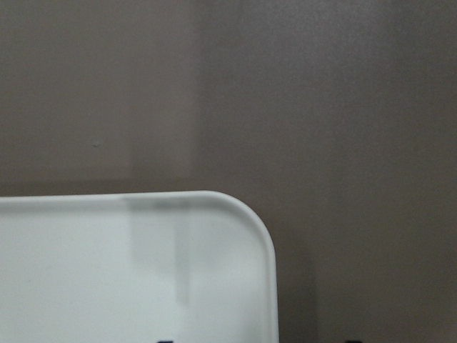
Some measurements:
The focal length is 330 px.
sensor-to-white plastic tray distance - 18 cm.
